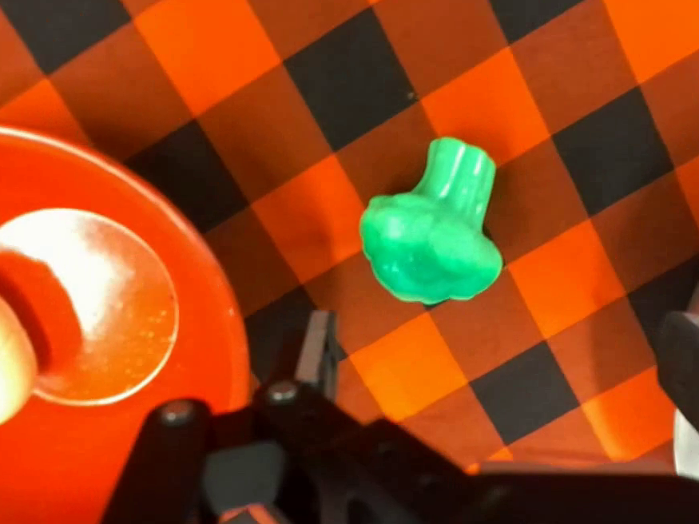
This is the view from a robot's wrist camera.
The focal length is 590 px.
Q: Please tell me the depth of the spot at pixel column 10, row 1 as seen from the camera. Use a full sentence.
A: The camera is separated from the spot at pixel column 10, row 1 by 22.7cm.
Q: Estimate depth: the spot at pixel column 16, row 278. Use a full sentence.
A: The distance between the lens and the spot at pixel column 16, row 278 is 25.3cm.
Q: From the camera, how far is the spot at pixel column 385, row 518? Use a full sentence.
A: The distance from the camera to the spot at pixel column 385, row 518 is 8.6cm.
